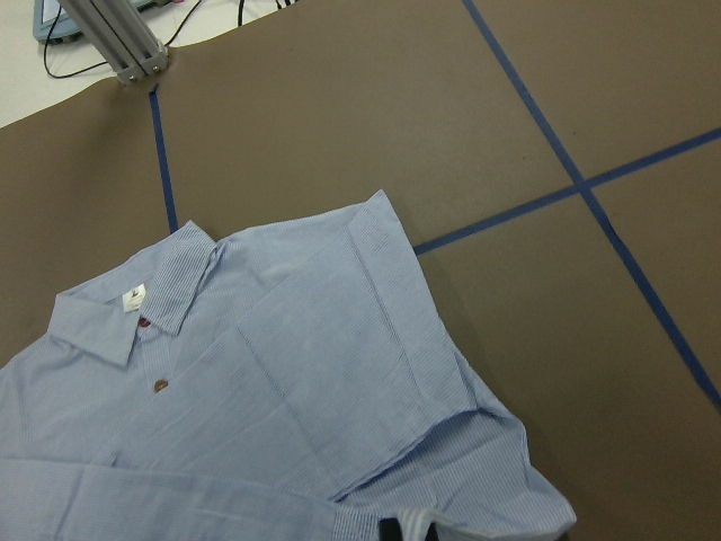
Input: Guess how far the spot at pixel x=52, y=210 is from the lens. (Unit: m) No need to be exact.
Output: about 0.62 m
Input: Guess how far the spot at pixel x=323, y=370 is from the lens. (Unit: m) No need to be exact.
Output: about 0.46 m
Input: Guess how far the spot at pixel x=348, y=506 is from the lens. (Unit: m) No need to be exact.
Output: about 0.41 m
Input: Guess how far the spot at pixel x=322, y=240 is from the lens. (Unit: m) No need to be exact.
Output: about 0.51 m
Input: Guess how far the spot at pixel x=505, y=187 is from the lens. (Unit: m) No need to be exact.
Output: about 0.50 m
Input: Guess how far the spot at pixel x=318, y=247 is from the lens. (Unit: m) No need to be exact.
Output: about 0.51 m
